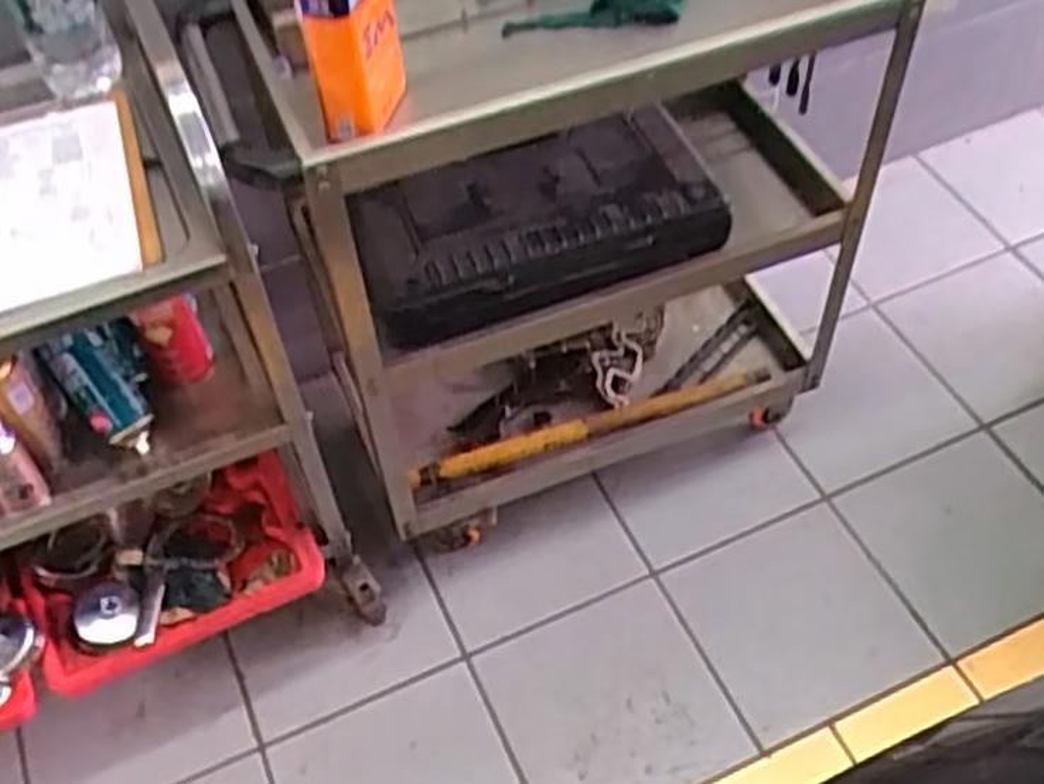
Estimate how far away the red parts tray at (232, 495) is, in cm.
143.8
